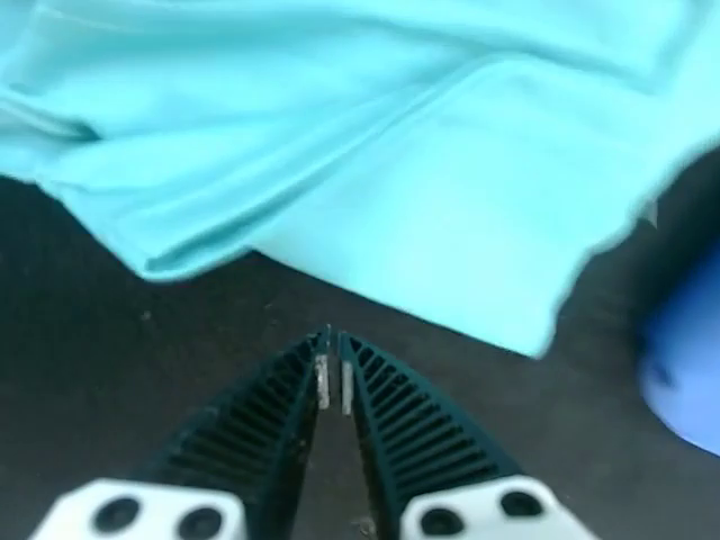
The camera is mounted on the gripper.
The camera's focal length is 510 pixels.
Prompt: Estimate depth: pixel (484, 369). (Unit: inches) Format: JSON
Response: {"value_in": 6.9}

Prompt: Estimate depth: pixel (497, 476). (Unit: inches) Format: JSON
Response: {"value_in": 3.3}

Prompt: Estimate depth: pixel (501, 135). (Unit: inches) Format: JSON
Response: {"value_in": 5.4}

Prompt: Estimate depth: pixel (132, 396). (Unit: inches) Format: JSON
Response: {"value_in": 7.5}

